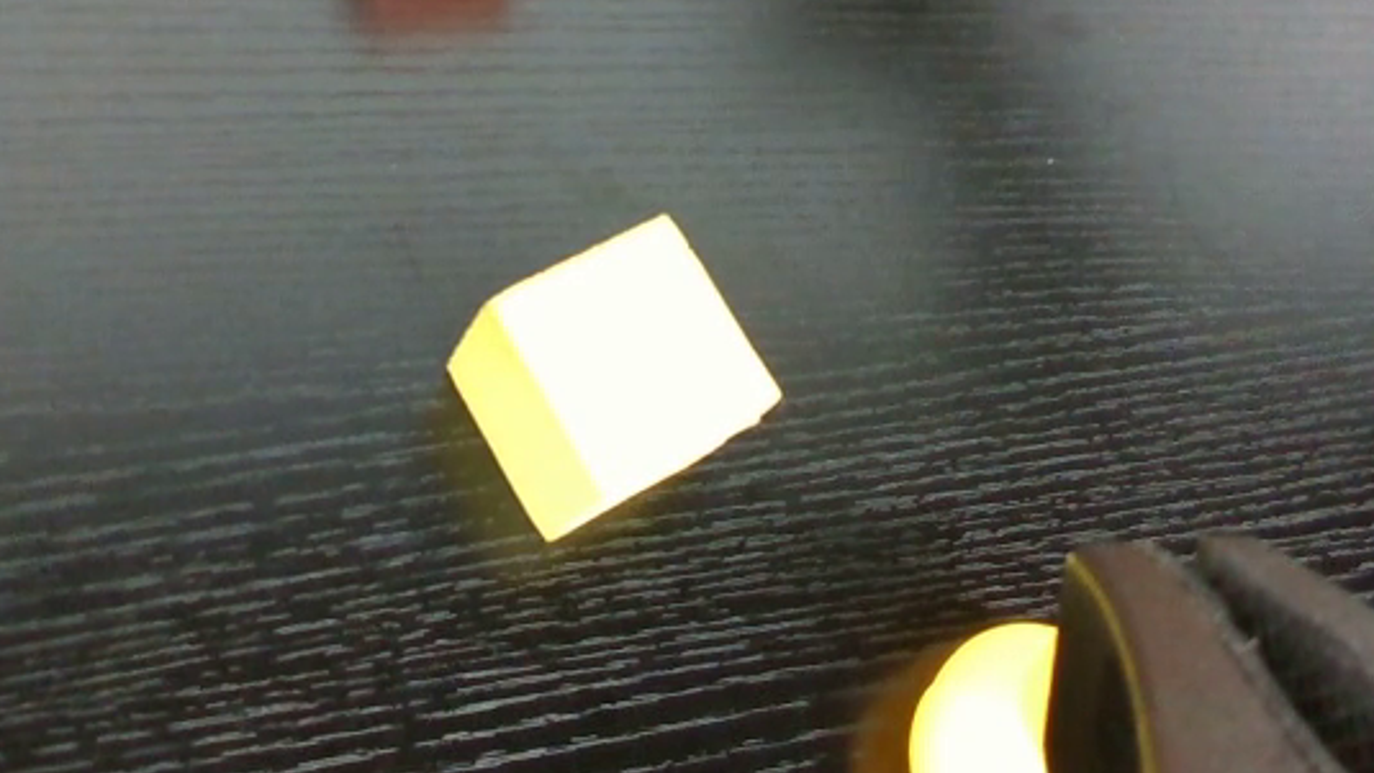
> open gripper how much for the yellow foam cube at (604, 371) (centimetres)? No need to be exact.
5 centimetres
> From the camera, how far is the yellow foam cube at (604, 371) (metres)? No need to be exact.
0.24 metres
